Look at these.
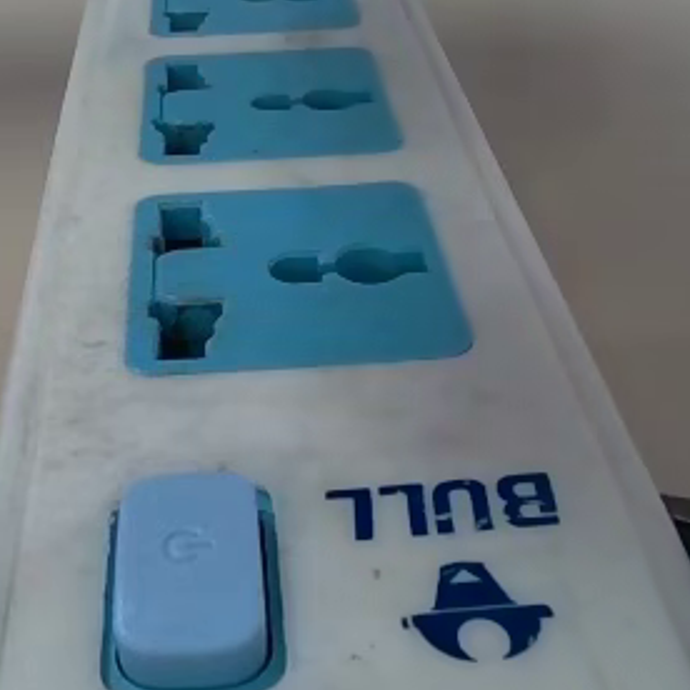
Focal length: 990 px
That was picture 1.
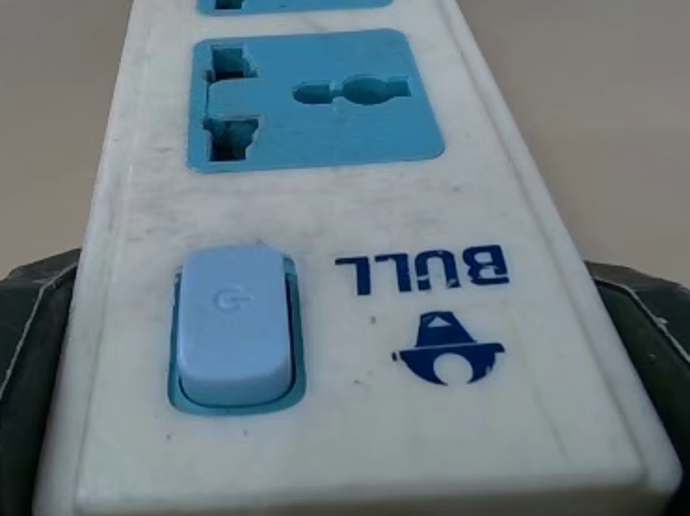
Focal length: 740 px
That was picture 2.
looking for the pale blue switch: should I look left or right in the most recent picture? left
